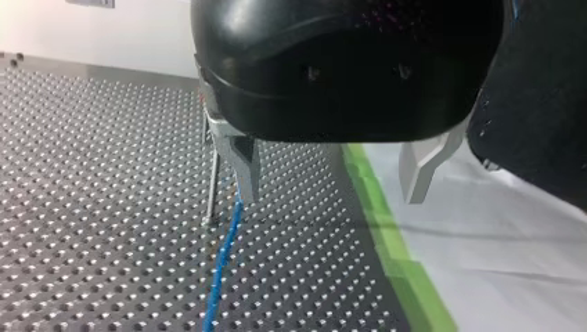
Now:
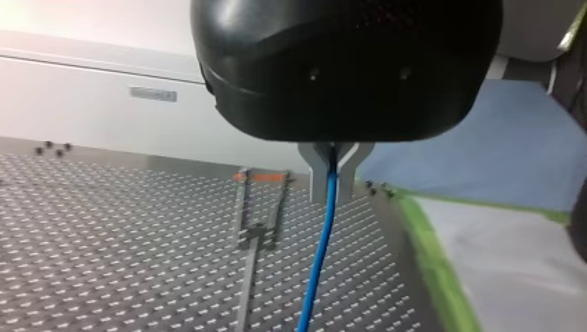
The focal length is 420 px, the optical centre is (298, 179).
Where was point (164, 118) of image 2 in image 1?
[103, 25]
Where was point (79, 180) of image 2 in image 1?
[41, 89]
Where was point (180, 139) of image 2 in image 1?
[122, 47]
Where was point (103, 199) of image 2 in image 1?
[68, 107]
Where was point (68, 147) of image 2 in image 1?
[21, 56]
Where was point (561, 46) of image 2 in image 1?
out of view
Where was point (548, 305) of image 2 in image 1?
[437, 187]
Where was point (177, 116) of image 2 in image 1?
[118, 24]
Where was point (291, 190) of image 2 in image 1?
hidden
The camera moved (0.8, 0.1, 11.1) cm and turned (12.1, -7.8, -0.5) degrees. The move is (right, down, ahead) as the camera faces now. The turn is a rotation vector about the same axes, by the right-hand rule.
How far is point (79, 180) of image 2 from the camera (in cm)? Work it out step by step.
Same point in image 1: (41, 89)
Lens distortion: small
Without the rotation = (41, 89) rotated by (-12.1, 7.8, 0.5) degrees = (119, 180)
Disparity in x = 119 - 79 = 40 px
Pixels from centre = 119 - 298 = -179 px
Depth = (focal length * move right - pixels from centre * move ahead) / disparity = (420 * 0.8 - (-179) * 11.1) / 40 = (336 - (-1986.9)) / 40 = 2322.9 / 40 = 58.1 cm
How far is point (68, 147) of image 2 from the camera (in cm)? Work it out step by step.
Same point in image 1: (21, 56)
Lens distortion: small
Without the rotation = (21, 56) rotated by (-12.1, 7.8, 0.5) degrees = (105, 152)
Disparity in x = 105 - 68 = 37 px
Pixels from centre = 105 - 298 = -193 px
Depth = (focal length * move right - pixels from centre * move ahead) / disparity = (420 * 0.8 - (-193) * 11.1) / 37 = (336 - (-2142.3)) / 37 = 2478.3 / 37 = 67.0 cm
